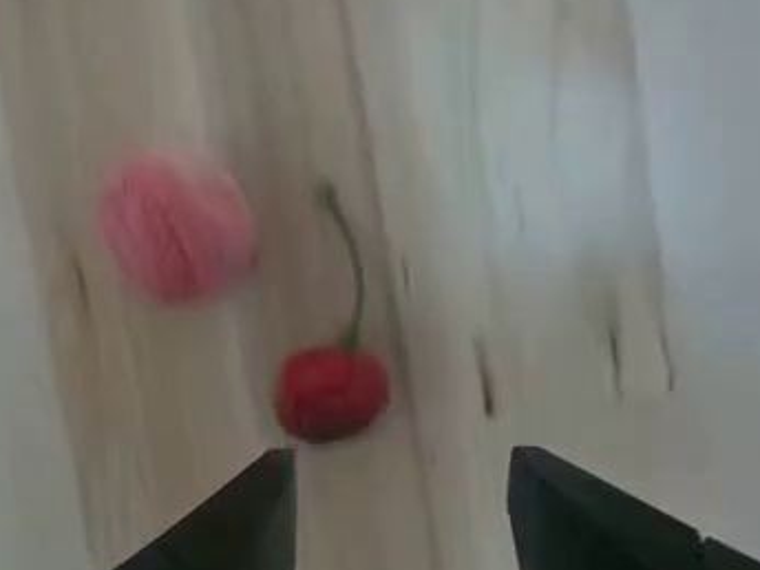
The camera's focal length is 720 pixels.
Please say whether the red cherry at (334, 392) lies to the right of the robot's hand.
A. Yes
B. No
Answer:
B
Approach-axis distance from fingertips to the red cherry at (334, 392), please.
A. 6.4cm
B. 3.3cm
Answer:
B
